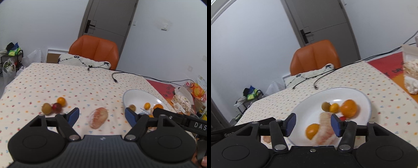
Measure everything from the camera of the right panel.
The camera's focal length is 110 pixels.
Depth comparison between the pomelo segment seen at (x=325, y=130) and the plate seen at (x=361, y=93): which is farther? the plate
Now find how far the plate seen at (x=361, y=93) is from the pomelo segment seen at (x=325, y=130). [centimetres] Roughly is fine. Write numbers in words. thirteen centimetres
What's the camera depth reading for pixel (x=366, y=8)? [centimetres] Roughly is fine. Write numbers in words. ninety centimetres
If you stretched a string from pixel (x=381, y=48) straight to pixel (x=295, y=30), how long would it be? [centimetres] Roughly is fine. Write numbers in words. one hundred twenty-six centimetres
